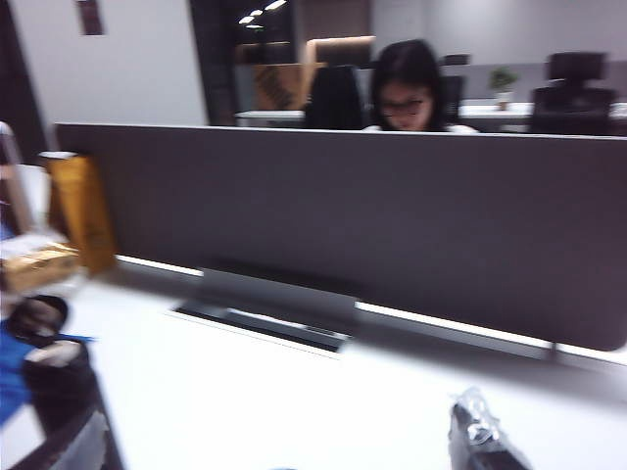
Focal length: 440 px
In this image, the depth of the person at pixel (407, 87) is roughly 121.3 centimetres.
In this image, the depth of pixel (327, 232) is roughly 81.0 centimetres.
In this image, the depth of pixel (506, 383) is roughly 65.5 centimetres.
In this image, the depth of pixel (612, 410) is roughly 59.4 centimetres.
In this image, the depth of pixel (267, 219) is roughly 86.1 centimetres.
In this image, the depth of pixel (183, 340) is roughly 79.3 centimetres.
